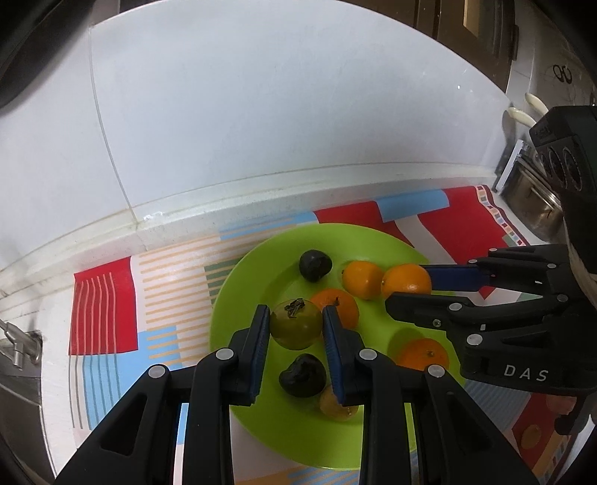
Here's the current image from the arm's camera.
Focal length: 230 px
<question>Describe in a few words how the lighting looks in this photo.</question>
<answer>Dim and slightly uneven</answer>
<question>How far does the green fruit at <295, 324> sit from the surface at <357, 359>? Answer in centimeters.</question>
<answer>4.1 centimeters.</answer>
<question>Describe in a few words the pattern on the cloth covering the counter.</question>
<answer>Multicoloured stripes and blocks</answer>
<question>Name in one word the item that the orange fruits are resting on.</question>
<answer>Plate</answer>
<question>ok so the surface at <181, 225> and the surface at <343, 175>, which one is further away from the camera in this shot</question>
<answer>The surface at <343, 175>.</answer>
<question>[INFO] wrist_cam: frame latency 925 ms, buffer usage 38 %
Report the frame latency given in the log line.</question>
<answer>925 ms</answer>
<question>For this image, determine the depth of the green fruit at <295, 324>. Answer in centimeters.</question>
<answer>10.6 centimeters.</answer>
